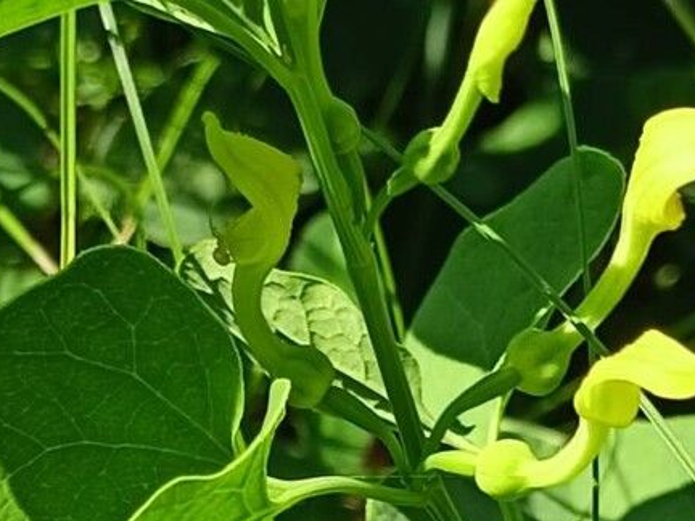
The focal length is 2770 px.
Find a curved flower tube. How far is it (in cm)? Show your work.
Pixel: (264, 254)
Opposite edges: (209, 113), (296, 406)
Span in pixels = √((296 - 209)² + (406 - 113)²) = 306 px
True span ≈ 2.8 cm
Distance from the camera = focal length × true span / span in pixels = 2770 × 2.8 / 306 = 25.3 cm
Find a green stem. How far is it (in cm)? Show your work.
Pixel: (361, 267)
Opposite edges: (300, 77), (419, 460)
Span in pixels = √((419 - 300)² + (460 - 77)²) = 401 px
True span ≈ 3.7 cm
Distance from the camera = focal length × true span / span in pixels = 2770 × 3.7 / 401 = 25.6 cm
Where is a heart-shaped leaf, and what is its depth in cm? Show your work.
Pixel: (497, 283)
Opposite edges: (423, 393), (610, 158)
Span in pixels = √((610 - 423)² + (393 - 158)²) = 300 px
True span ≈ 3.4 cm
Distance from the camera = focal length × true span / span in pixels = 2770 × 3.4 / 300 = 31.4 cm
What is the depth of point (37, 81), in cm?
40.4
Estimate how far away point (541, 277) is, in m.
0.303
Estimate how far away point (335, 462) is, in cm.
36.9
